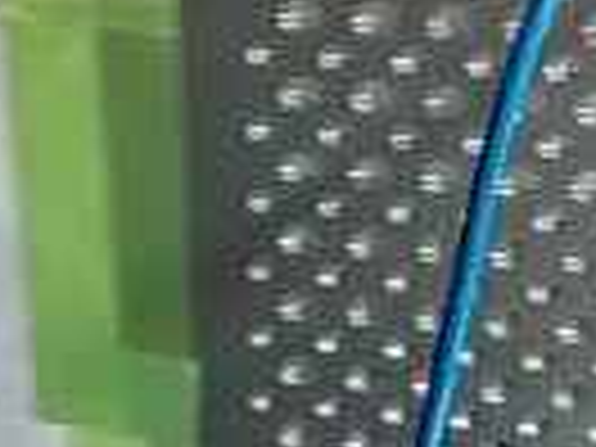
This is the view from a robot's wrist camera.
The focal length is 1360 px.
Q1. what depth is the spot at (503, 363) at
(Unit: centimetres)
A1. 37 centimetres

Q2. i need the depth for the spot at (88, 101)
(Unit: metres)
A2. 0.39 metres

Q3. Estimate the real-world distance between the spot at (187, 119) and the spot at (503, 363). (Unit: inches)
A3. 4 inches

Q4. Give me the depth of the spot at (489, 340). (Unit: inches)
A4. 15 inches

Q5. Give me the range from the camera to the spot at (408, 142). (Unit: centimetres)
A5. 37 centimetres

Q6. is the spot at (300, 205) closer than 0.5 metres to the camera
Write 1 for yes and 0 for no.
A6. 1

